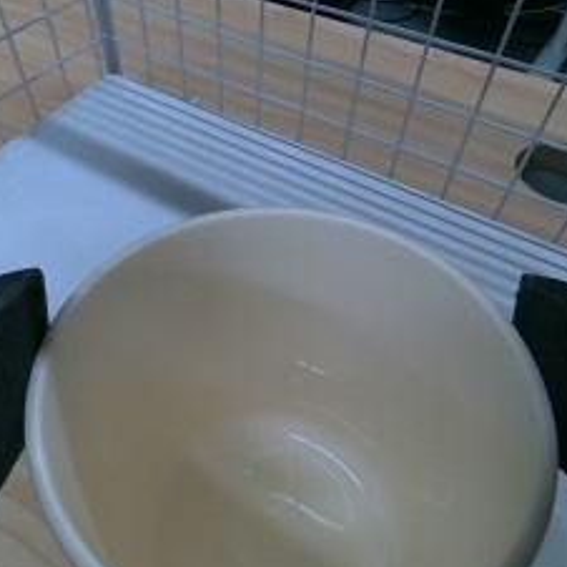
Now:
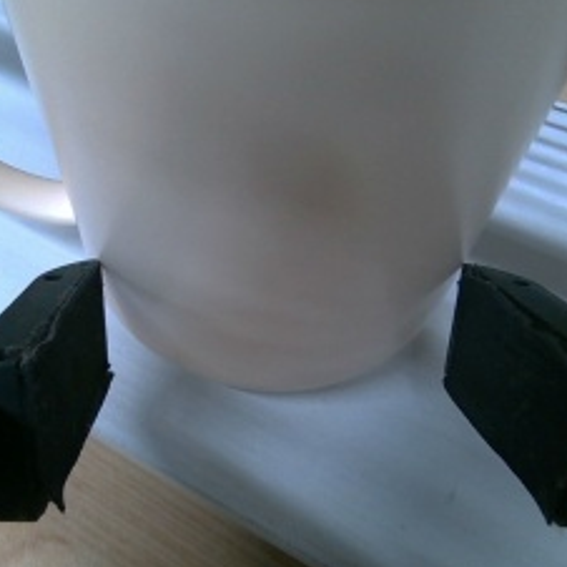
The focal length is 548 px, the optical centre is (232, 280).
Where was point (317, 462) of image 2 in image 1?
hidden
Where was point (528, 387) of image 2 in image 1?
on the gripper
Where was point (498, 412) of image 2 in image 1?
on the gripper
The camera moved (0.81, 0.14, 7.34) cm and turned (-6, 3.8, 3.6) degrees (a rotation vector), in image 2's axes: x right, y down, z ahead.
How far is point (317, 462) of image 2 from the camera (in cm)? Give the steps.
Same point in image 1: hidden, so can't triangulate
Depth ≈ 11.1 cm
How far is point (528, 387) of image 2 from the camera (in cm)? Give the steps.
Same point in image 1: it moves with the camera, so can't triangulate
Depth ≈ 7.4 cm
